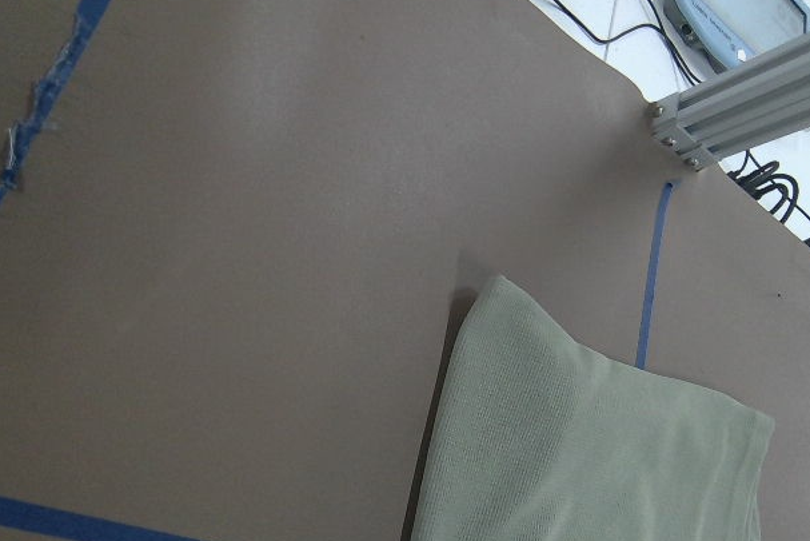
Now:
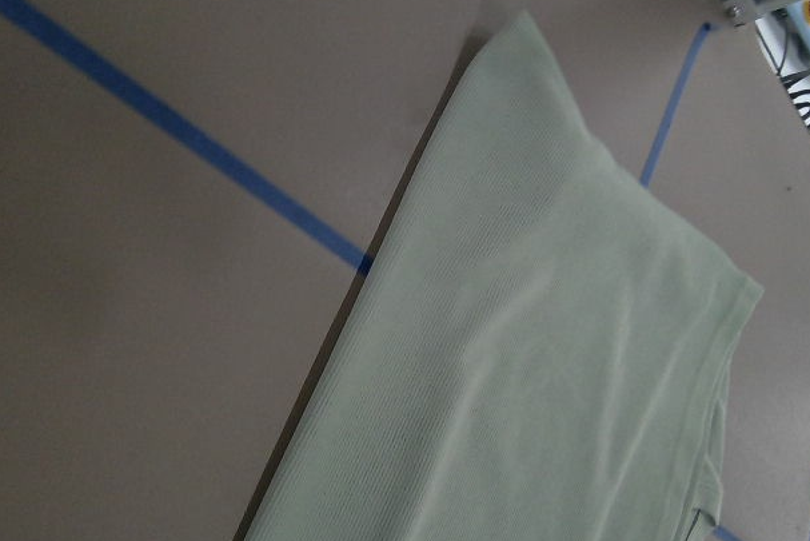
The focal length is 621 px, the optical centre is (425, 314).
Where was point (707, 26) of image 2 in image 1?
[670, 184]
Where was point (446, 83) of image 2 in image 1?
[440, 371]
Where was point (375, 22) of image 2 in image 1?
[366, 348]
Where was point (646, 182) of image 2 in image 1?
[642, 364]
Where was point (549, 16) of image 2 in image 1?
[521, 256]
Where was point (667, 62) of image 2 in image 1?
[639, 238]
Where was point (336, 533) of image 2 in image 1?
out of view
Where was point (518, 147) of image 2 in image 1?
[517, 397]
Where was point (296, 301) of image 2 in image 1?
out of view
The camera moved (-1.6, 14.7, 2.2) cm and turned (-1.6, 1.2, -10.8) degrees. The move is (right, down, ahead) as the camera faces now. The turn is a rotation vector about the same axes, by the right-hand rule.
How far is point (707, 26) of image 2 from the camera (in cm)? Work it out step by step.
Match in image 1: (670, 184)
Lens distortion: small
Without the rotation = (670, 184) rotated by (1.6, -1.2, 10.8) degrees = (678, 214)
Disparity in y = 214 - 26 = 188 px
Pixels from centre = 214 - 314 = -100 px
Depth = (focal length × move down - pixels from centre × move ahead) / disparity = (621 × 14.7 - (-100) × 2.2) / 188 = (9128.7 - (-220)) / 188 = 9348.7 / 188 = 49.7 cm
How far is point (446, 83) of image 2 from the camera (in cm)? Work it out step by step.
Match in image 1: (440, 371)
Lens distortion: small
Without the rotation = (440, 371) rotated by (1.6, -1.2, 10.8) degrees = (418, 354)
Disparity in y = 354 - 83 = 271 px
Pixels from centre = 354 - 314 = 40 px
Depth = (focal length × move down - pixels from centre × move ahead) / disparity = (621 × 14.7 - 40 × 2.2) / 271 = (9128.7 - 88) / 271 = 9040.7 / 271 = 33.4 cm
